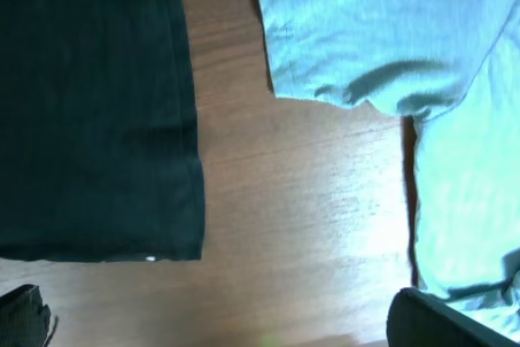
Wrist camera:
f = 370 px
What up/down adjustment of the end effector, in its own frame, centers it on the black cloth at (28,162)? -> Down 1.6 inches
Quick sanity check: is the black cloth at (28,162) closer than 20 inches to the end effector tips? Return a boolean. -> True
